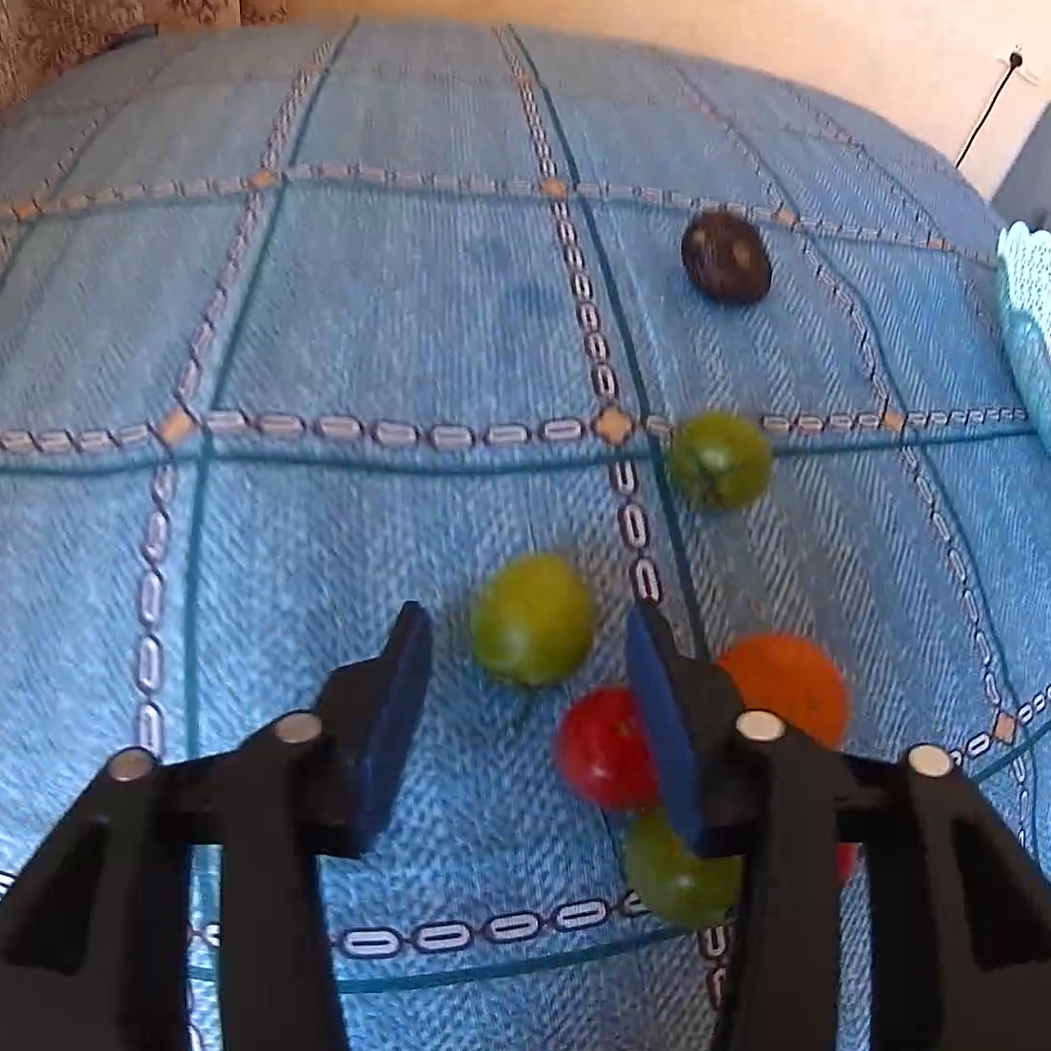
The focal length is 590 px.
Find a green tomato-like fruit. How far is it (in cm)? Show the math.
Position in the image: (719, 461)
Opposite edges: (712, 510), (726, 412)
Span in the image = √((726 - 712)² + (510 - 412)²) = 99 px
True span ≈ 2.7 cm
Distance from the camera = focal length · true span / span in the image = 590 · 2.7 / 99 = 16.1 cm
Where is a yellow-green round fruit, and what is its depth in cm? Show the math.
Position in the image: (531, 621)
Opposite edges: (486, 671), (581, 576)
Span in the image = √((581 - 486)² + (671 - 576)²) = 134 px
True span ≈ 3.0 cm
Distance from the camera = focal length · true span / span in the image = 590 · 3.0 / 134 = 13.2 cm
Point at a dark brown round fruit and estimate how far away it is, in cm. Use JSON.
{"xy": [724, 256], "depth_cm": 20.5}
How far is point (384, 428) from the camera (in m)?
0.160
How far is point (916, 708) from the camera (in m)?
0.142
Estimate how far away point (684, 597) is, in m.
0.151
